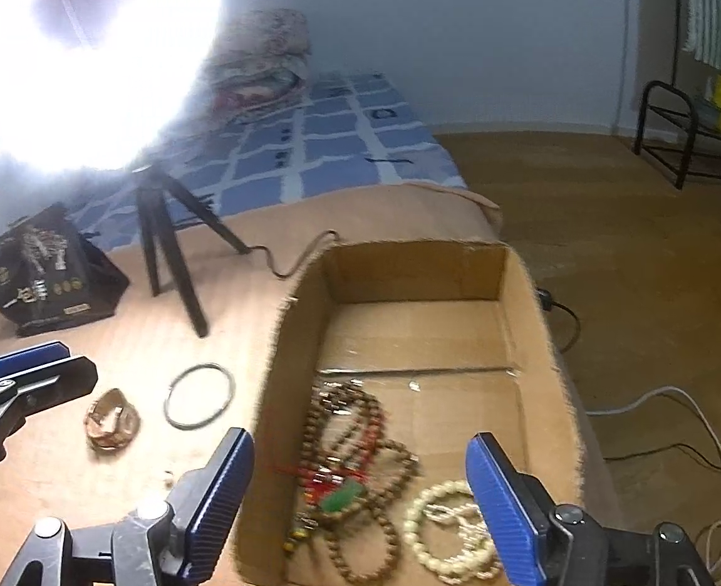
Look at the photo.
### Tell me how far into the scene point (661, 190) sits, measured from the camera.
1.102m

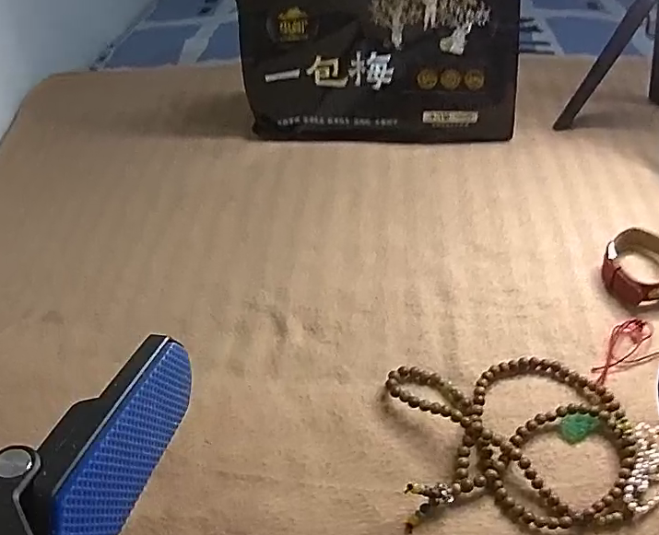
### Tell me how far into the scene point (10, 27) sits, measured from the camera.
0.525m

